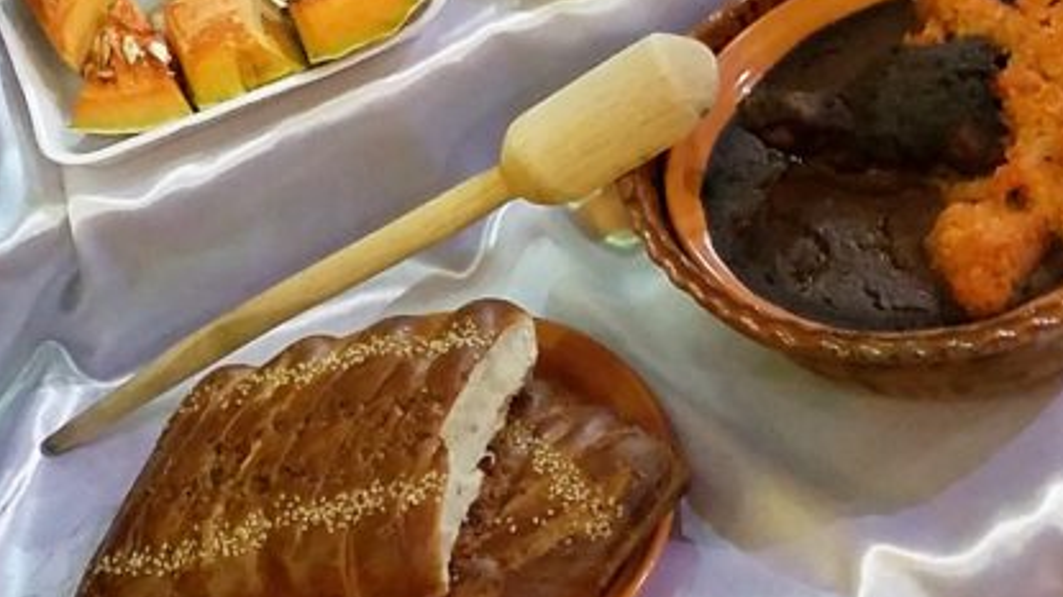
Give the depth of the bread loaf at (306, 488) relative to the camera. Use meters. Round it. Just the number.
1.4
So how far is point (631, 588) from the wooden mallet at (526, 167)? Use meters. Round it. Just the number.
0.2
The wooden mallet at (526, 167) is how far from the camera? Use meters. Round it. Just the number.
1.4
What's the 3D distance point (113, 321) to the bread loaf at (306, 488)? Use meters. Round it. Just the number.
0.2
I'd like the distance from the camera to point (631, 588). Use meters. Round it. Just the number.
1.4
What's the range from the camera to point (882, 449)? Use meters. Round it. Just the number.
1.5
